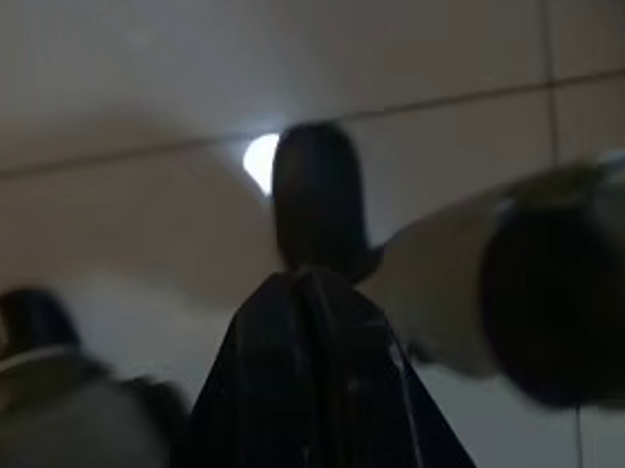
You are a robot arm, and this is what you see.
Query: Estimate how far from the lens pixel [322, 130] is.
Result: It's about 0.666 m away.
Query: Estimate how far from the lens pixel [411, 99] is.
Result: It's about 0.698 m away.
Query: Estimate how far from the lens pixel [561, 128] is.
Result: It's about 0.767 m away.
Query: Estimate how far from the lens pixel [43, 235] is.
Result: It's about 0.576 m away.
Query: Estimate how far from the lens pixel [565, 333] is.
Result: It's about 0.322 m away.
